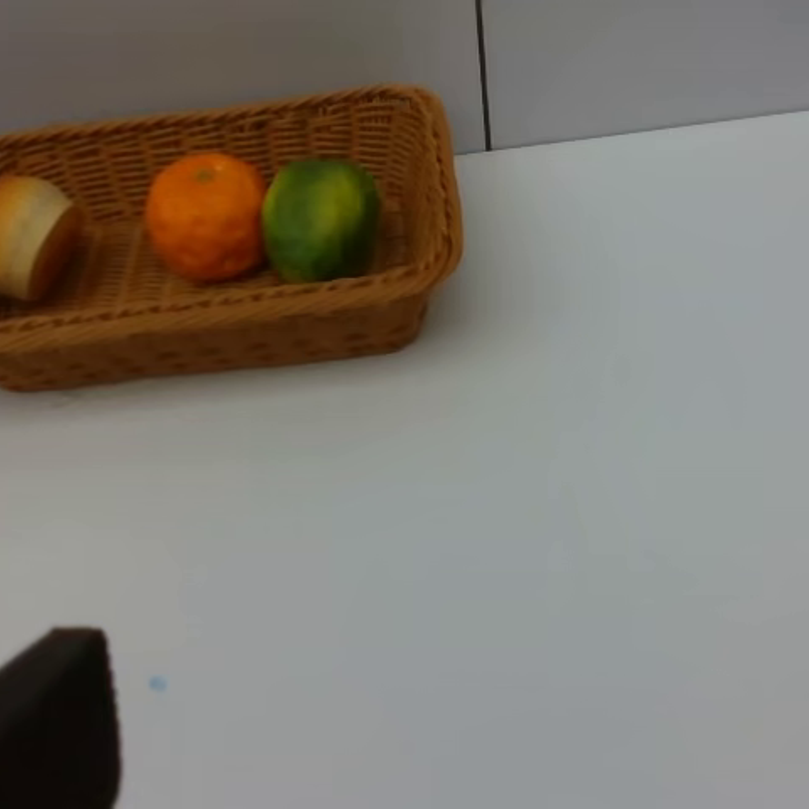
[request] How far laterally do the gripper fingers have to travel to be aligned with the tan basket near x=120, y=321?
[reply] Left: 0.159 m.
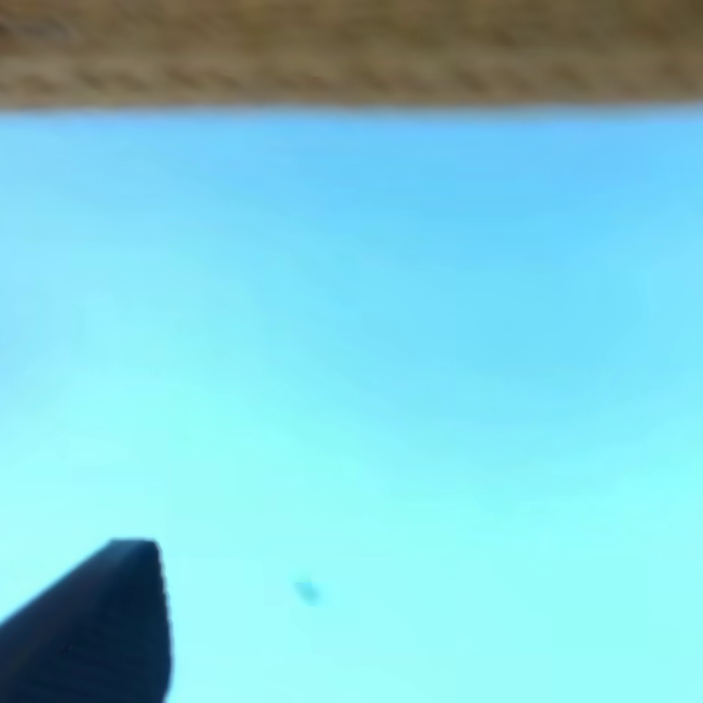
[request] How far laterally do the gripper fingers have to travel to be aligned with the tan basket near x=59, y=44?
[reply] Left: 0.120 m.
